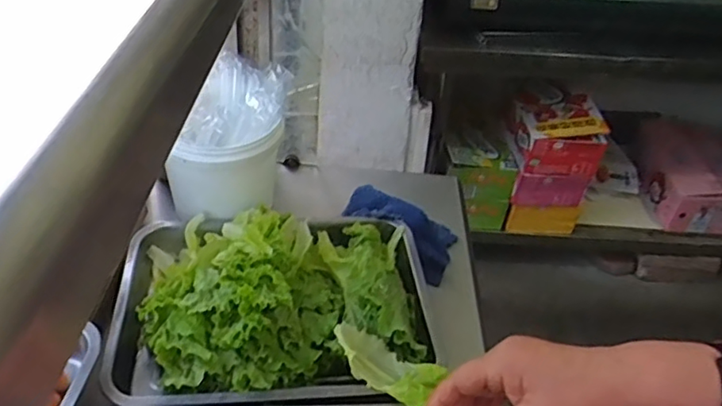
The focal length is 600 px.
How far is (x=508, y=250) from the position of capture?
1953 millimetres

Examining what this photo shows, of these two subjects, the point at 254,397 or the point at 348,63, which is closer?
the point at 254,397

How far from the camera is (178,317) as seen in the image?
23.54 inches

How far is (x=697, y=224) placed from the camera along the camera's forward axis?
192.5 cm

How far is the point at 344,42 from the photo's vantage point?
4.295 feet

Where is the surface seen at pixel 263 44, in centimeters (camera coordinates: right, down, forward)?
(-13.0, -21.2, 78.8)

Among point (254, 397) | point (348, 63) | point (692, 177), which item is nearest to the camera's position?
point (254, 397)

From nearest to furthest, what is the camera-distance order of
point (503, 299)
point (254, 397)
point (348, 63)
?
point (254, 397), point (348, 63), point (503, 299)

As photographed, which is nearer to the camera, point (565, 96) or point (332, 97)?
point (332, 97)

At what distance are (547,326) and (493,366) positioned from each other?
1.436 meters

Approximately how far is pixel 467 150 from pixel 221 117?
3.904 feet

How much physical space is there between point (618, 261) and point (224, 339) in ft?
5.694

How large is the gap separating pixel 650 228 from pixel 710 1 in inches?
29.06

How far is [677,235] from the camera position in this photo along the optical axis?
1.958 meters

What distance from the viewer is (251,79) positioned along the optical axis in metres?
0.769

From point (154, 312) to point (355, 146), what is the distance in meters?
0.932

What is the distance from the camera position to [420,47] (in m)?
1.394

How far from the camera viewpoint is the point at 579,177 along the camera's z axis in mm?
1766

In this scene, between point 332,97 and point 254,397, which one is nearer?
point 254,397

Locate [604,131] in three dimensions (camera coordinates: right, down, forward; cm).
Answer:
(67.9, -20.1, 169.1)

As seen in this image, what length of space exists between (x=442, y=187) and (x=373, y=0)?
486 mm

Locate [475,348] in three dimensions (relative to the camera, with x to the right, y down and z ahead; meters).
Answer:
(0.134, 0.170, 0.712)

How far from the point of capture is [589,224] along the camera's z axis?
198.3 centimetres
